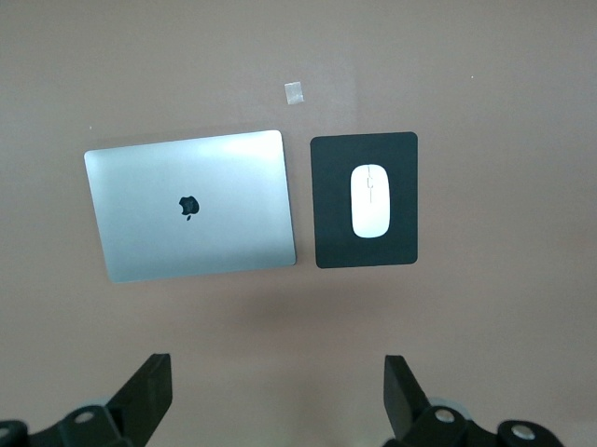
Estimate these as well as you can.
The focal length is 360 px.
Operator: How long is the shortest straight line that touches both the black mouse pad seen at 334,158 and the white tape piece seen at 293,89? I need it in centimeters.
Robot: about 5.6 cm
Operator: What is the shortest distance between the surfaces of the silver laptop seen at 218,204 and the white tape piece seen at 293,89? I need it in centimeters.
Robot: about 4.4 cm
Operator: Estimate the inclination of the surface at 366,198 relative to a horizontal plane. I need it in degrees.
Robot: about 0 degrees
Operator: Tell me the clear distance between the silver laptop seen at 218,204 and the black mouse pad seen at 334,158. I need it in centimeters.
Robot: about 3.3 cm
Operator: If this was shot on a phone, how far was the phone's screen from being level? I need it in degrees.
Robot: about 10 degrees
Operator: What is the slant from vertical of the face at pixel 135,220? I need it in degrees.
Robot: about 88 degrees
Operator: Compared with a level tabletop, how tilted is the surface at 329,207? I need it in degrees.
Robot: about 0 degrees
